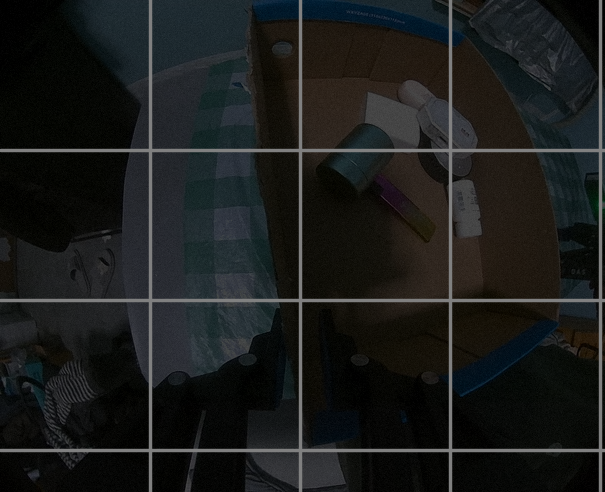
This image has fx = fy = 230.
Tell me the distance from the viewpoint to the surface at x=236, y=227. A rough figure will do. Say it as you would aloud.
twenty centimetres
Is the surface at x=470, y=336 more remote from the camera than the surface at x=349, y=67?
no
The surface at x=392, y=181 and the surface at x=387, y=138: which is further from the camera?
the surface at x=392, y=181
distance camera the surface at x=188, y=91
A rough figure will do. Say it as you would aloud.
twenty-one centimetres
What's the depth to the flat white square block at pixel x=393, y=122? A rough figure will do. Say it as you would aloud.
eighteen centimetres
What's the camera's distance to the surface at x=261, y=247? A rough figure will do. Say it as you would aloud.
twenty centimetres
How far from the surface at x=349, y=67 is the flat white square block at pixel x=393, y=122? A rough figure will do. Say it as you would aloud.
nine centimetres
